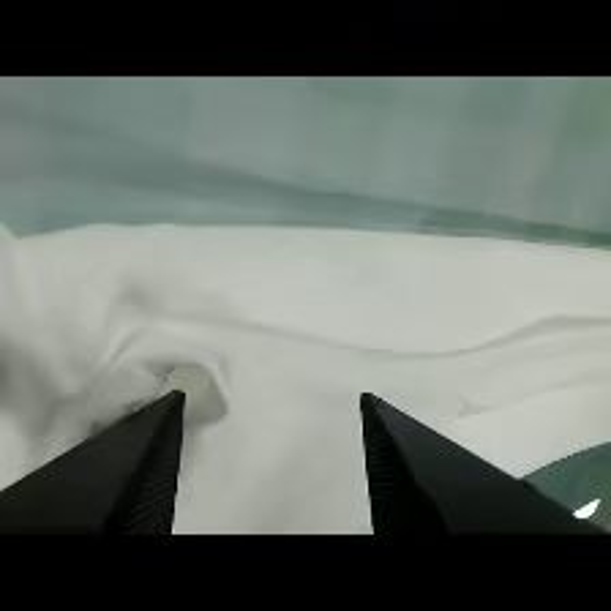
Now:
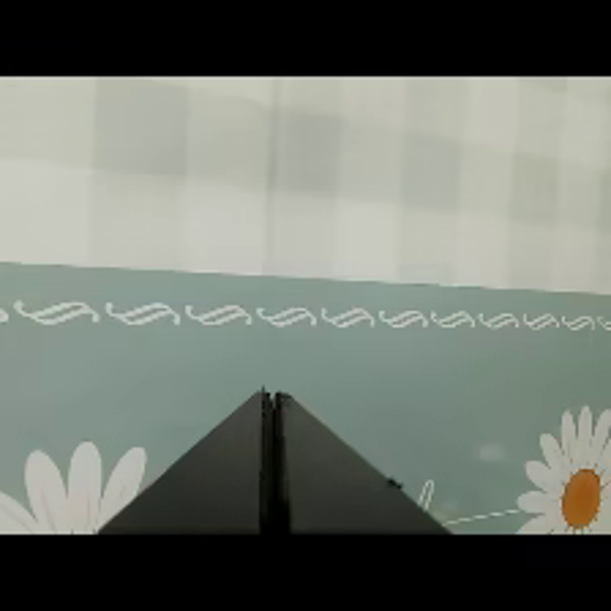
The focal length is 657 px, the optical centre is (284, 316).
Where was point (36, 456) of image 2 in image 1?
out of view
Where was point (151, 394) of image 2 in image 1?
out of view
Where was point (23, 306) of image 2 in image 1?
out of view
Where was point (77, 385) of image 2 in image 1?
out of view
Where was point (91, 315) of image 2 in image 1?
out of view
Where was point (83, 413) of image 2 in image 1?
out of view
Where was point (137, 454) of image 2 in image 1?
out of view
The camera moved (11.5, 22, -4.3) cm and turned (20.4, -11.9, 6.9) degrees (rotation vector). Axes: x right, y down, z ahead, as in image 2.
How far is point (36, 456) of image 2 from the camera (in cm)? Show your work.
Match in image 1: out of view, so can't triangulate
Depth by eye ≈ 25.5 cm
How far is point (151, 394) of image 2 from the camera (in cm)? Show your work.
Match in image 1: out of view, so can't triangulate
Depth by eye ≈ 27.6 cm
